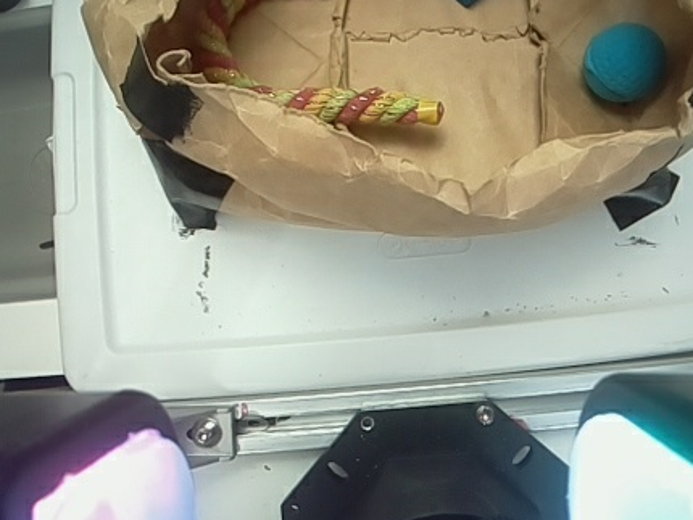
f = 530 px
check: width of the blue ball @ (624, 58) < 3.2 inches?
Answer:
yes
